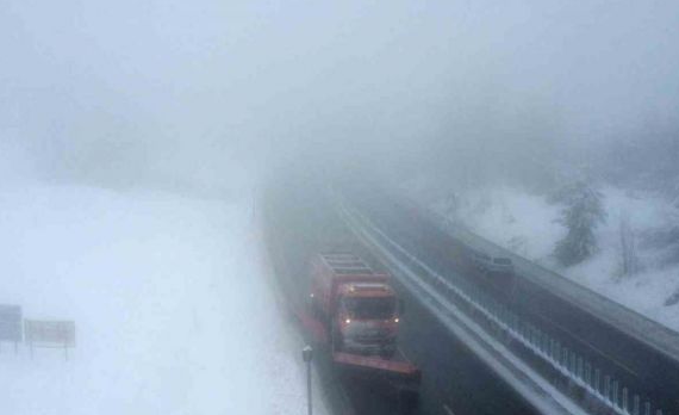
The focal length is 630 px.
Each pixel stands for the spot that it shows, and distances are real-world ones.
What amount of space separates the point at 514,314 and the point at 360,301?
11.0 metres

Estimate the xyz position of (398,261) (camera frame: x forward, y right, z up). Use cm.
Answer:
(4661, 439, -404)

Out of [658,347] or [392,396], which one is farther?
[658,347]

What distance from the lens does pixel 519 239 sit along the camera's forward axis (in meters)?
56.6

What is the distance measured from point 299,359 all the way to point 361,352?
342 cm

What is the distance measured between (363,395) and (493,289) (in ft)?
57.8

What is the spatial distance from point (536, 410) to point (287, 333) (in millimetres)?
13185

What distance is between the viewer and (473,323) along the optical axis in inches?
1262

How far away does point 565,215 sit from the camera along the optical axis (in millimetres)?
47210

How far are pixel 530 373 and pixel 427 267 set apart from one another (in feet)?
54.1

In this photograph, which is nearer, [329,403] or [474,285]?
[329,403]

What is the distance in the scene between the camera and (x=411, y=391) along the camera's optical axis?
22.8 metres

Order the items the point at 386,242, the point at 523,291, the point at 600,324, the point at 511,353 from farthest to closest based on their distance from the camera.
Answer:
the point at 386,242
the point at 523,291
the point at 600,324
the point at 511,353

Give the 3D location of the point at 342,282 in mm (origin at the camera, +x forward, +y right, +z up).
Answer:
(27065, 133, -3221)

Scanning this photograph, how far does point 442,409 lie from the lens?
21.7 meters

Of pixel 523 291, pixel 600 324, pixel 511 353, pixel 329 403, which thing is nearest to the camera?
pixel 329 403

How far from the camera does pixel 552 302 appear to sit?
37379mm

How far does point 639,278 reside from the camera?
4060 centimetres

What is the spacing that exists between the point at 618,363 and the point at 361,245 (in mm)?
28683

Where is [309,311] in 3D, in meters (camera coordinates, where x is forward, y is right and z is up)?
(34.09, -1.65, -5.68)

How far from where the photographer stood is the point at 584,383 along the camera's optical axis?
22235 mm

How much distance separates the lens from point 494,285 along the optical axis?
38722 mm

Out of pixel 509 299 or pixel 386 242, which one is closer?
pixel 509 299
